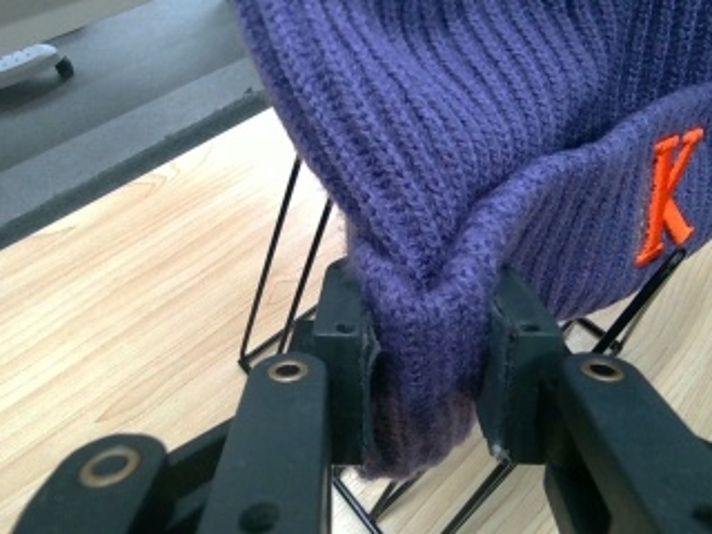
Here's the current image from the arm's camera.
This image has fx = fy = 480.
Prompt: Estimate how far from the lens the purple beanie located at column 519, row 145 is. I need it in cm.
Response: 9

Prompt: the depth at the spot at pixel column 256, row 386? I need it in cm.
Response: 7

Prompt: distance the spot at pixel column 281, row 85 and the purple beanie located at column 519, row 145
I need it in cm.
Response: 4

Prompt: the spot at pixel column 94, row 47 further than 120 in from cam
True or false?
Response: false

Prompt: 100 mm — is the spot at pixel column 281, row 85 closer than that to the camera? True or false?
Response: true

